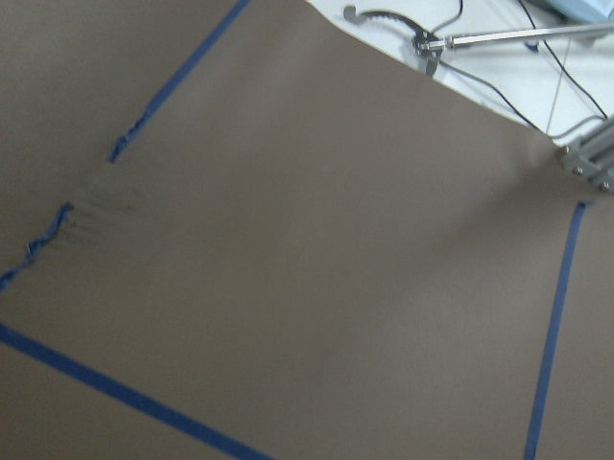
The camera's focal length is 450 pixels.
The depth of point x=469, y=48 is 65.8 centimeters.
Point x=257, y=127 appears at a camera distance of 39.3 centimeters.
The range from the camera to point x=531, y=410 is 35.0 centimeters.
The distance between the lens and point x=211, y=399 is 30.1 centimeters.
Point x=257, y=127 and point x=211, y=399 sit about 22.6 centimeters from each other.
